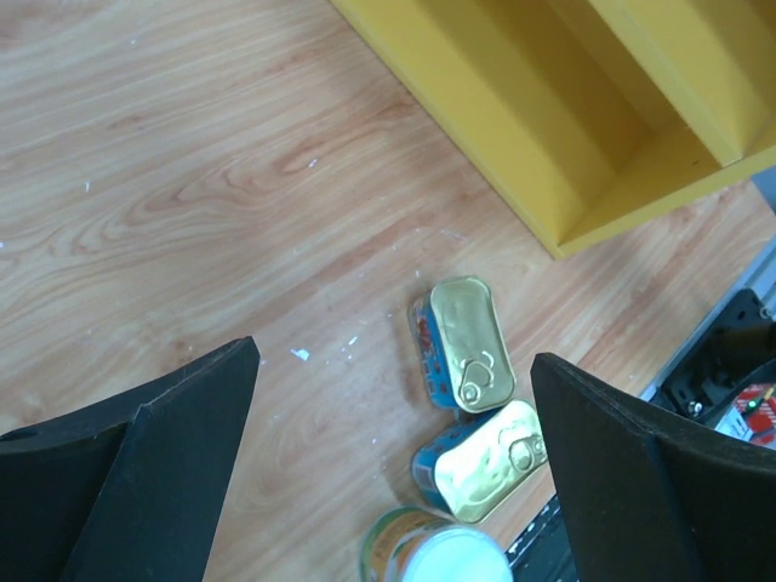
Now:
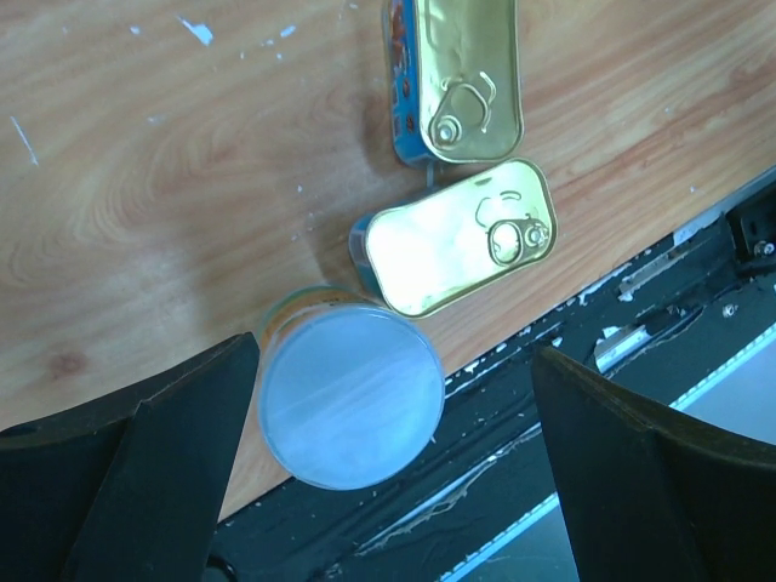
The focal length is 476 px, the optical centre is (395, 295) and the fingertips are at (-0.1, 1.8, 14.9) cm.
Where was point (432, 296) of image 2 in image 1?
[483, 505]
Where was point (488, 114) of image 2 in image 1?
[491, 376]
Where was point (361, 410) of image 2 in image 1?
out of view
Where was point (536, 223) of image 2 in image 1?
[537, 437]
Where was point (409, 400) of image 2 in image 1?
out of view
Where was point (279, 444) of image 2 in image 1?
out of view
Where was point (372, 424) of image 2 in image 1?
out of view
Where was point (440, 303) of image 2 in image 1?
[489, 508]
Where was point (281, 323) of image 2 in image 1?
[392, 548]
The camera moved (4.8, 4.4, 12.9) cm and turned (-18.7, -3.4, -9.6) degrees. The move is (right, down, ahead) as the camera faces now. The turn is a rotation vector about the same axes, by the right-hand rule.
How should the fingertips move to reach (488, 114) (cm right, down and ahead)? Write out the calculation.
In image 1: (491, 376)
Lens distortion: small
Without the rotation = (491, 376) rotated by (18.7, 3.4, 9.6) degrees = (518, 237)
Shift in y = 237 - 114 = 123 px
Pixels from centre = 237 - 295 = -58 px
Depth = (focal length * move down - pixels from centre * move ahead) / shift = (476 * 4.4 - (-58) * 12.9) / 123 = (2094.4 - (-748.2)) / 123 = 2842.6 / 123 = 23.1 cm
Right of the camera = (x - centre x) * depth / focal length = (488 - 395) * 23.1 / 476 = 4.5 cm
Down from the camera = (y - centre y) * depth / focal length = (114 - 295) * 23.1 / 476 = -8.8 cm
From the fingertips = (right, down, depth) - fingertips = (4.5, -8.8, 23.1) - (-0.1, 1.8, 14.9) = (4.6, -10.6, 8.2) cm
If I closed now, would that point be between the fingertips? no
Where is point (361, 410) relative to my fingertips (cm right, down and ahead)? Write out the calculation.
In image 1: out of view, so can't triangulate
Depth by eye: about 18.4 cm
Right of the camera = (x - centre x) * depth / focal length = (361 - 395) * 18.4 / 476 = -1.3 cm
Down from the camera = (y - centre y) * depth / focal length = (410 - 295) * 18.4 / 476 = 4.4 cm
From the fingertips = (right, down, depth) - fingertips = (-1.3, 4.4, 18.4) - (-0.1, 1.8, 14.9) = (-1.2, 2.6, 3.5) cm
If I closed now, would that point be between the fingertips? no
